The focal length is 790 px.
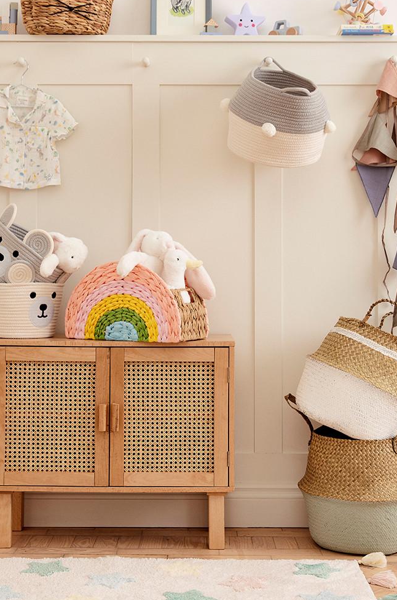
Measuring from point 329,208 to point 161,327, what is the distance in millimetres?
795

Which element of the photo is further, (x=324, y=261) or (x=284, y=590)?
(x=324, y=261)

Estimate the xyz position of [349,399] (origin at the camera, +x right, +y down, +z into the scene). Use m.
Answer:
(0.47, 0.31, 2.50)

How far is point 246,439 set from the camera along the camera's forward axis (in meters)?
2.84

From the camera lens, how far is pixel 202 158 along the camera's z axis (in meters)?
2.80

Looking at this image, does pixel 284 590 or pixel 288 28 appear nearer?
pixel 284 590

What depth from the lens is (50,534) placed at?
2731 millimetres

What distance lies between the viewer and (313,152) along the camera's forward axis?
2613 mm

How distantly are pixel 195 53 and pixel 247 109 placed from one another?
393 mm

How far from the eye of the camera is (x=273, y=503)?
9.28 ft

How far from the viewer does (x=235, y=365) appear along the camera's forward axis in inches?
107

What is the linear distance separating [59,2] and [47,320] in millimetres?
1093

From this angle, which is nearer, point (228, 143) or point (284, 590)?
point (284, 590)

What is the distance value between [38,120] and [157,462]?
125 centimetres

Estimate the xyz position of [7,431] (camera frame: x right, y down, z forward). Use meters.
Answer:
(-0.61, 0.42, 2.52)

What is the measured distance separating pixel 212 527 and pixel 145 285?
0.81 metres

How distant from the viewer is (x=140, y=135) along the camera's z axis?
110 inches

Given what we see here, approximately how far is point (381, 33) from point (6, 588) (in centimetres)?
217

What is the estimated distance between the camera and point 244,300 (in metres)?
2.82

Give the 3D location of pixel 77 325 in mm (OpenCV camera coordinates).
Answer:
(-390, 83, 2543)

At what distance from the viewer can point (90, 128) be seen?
2794 millimetres
